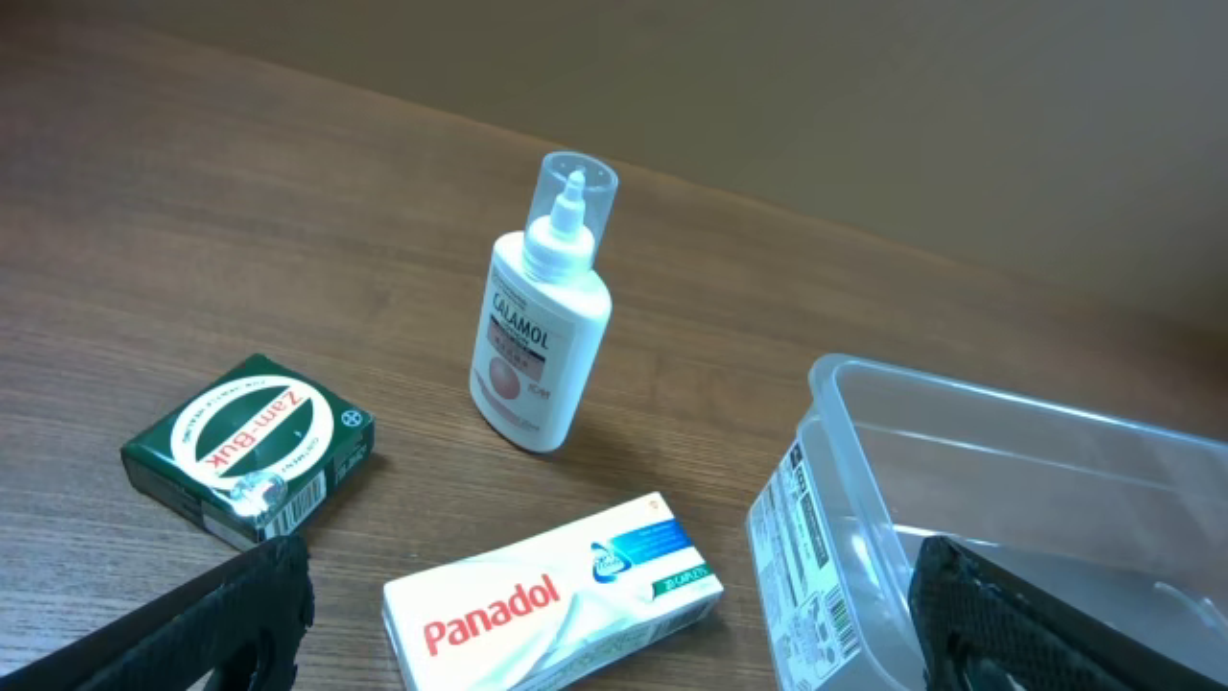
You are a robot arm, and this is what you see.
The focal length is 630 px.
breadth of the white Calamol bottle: 5.6 cm.
